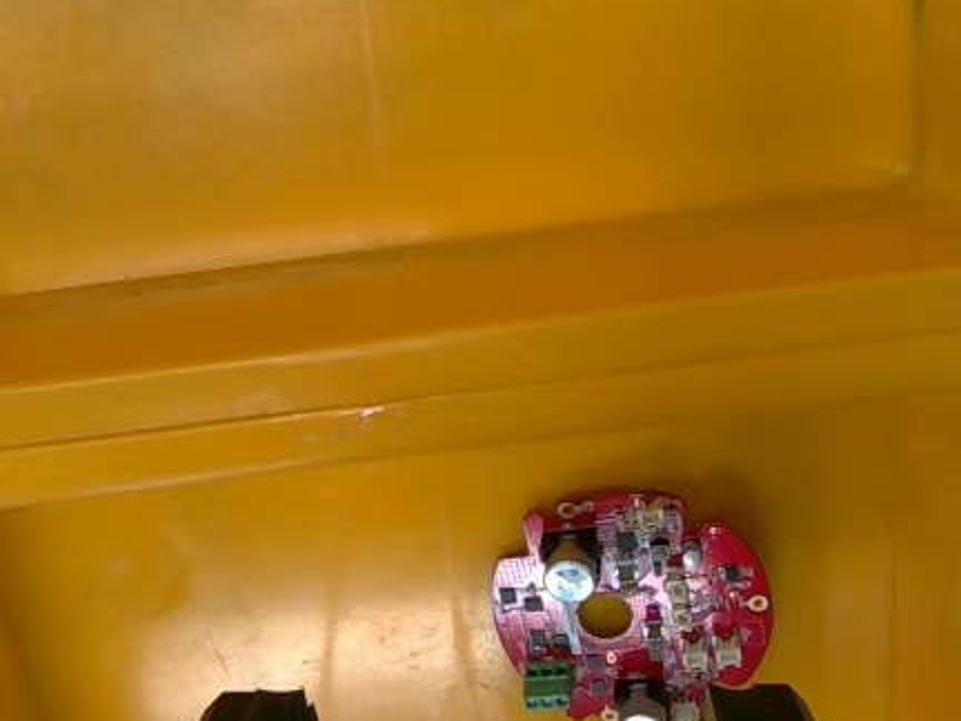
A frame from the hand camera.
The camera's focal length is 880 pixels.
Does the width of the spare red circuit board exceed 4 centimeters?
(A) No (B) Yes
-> (B)
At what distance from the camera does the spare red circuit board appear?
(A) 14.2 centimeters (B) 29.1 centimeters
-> (B)
